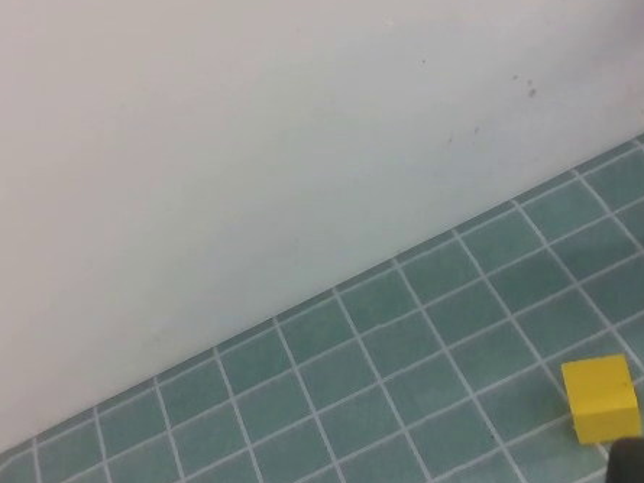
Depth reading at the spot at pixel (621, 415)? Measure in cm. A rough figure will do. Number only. 49
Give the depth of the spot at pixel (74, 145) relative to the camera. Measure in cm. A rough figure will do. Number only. 51
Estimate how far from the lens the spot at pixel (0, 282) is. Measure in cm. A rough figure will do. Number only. 55
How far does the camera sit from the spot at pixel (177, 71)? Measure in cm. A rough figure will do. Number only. 50
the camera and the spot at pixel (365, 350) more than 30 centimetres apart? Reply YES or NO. YES.
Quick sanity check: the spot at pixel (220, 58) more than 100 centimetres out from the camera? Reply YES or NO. NO.
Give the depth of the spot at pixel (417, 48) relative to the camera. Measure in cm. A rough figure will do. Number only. 55
